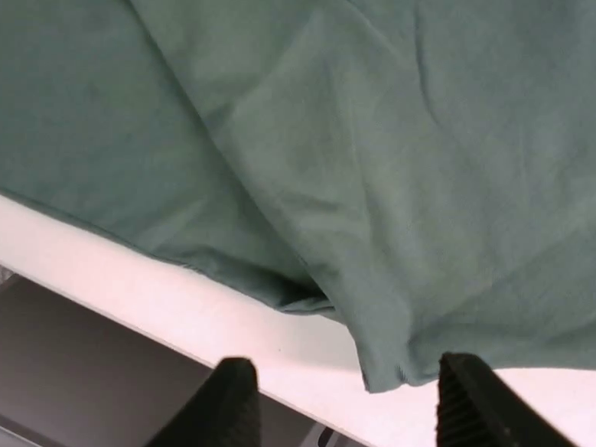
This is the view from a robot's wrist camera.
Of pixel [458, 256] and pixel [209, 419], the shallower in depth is pixel [209, 419].
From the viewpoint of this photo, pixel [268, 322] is 27.9 cm away.
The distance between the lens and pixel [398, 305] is 25.8 cm.
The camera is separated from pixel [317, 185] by 25.9 cm.
